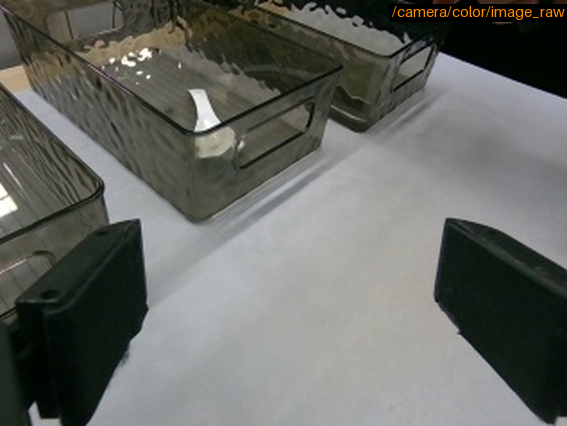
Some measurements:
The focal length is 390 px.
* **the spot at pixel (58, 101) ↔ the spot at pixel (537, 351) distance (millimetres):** 377
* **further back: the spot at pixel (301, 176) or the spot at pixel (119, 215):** spot at pixel (301, 176)
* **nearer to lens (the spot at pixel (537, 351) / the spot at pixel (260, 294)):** spot at pixel (537, 351)
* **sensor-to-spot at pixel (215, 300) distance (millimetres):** 231
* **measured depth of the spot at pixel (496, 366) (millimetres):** 81
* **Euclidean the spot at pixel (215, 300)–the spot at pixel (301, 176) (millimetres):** 135
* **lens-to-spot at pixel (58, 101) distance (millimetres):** 331
